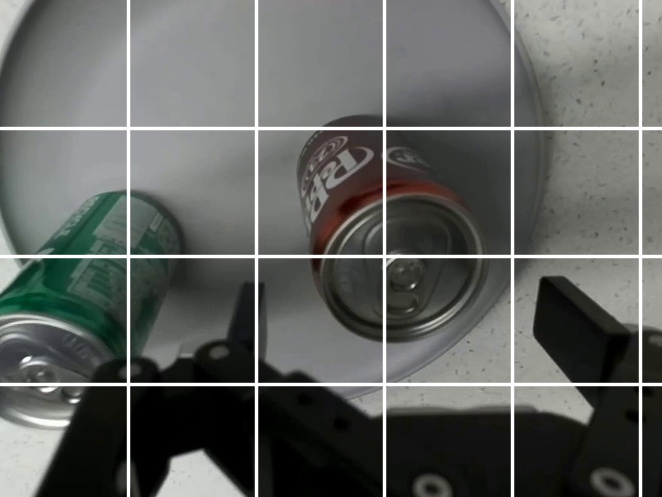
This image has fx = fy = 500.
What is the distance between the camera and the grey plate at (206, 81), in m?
about 0.229 m
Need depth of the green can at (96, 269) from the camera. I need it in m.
about 0.185 m
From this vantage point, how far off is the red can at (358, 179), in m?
about 0.167 m
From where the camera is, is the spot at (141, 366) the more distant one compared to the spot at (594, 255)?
no
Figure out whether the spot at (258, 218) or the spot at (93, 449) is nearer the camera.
the spot at (93, 449)
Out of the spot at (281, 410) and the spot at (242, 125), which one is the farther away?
the spot at (242, 125)
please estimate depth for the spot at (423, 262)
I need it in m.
about 0.161 m
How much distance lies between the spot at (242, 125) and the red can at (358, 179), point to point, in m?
about 0.096 m
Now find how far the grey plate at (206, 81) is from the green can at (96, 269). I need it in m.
about 0.100 m
